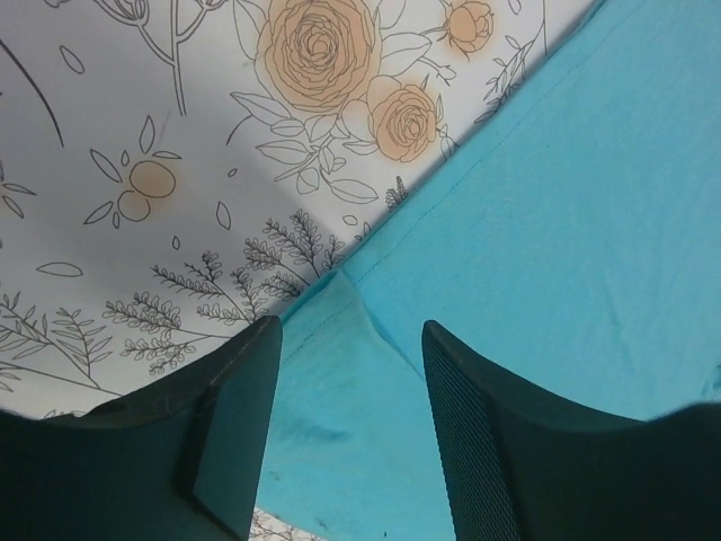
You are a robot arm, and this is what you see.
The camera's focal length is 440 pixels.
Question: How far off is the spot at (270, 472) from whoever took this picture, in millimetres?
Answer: 207 mm

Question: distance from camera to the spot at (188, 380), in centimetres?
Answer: 9.0 cm

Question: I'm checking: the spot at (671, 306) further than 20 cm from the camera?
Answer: yes

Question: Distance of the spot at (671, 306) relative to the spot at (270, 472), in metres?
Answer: 0.295 m

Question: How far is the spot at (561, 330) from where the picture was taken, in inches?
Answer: 10.4 in

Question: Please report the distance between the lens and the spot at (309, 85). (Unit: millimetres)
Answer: 139 mm

